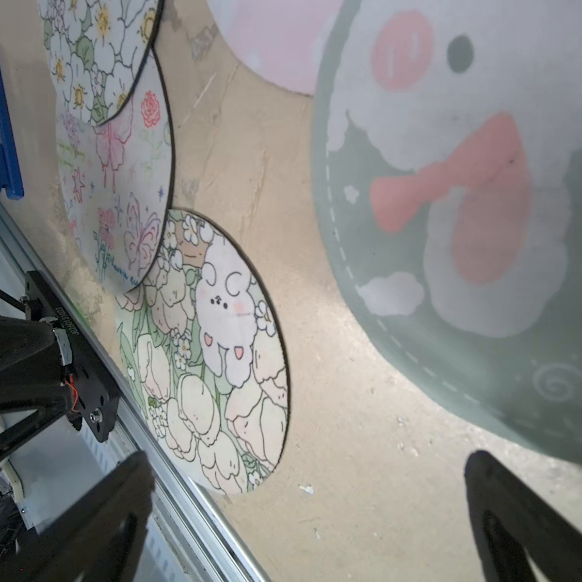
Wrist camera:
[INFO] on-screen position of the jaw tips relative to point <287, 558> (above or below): above
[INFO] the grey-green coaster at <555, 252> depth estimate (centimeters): 9.8
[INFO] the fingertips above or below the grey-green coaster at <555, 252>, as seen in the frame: below
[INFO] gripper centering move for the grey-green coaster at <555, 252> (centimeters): right: 7.3 / up: 5.3
